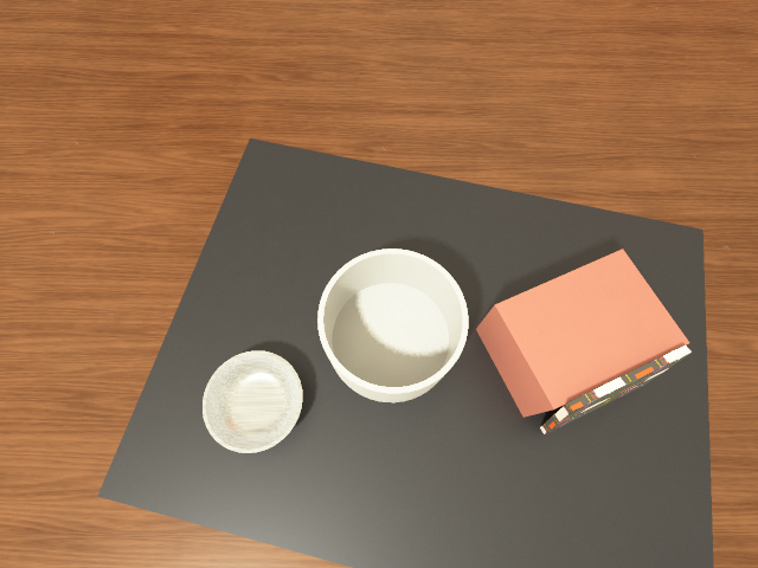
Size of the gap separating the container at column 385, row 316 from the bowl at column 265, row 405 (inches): 1.2
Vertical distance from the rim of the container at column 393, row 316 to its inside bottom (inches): 2.8
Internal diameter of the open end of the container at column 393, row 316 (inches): 4.6
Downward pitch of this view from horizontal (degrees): 69
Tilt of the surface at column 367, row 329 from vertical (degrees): 90
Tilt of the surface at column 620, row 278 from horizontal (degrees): 0
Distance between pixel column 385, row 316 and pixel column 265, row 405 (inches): 5.6
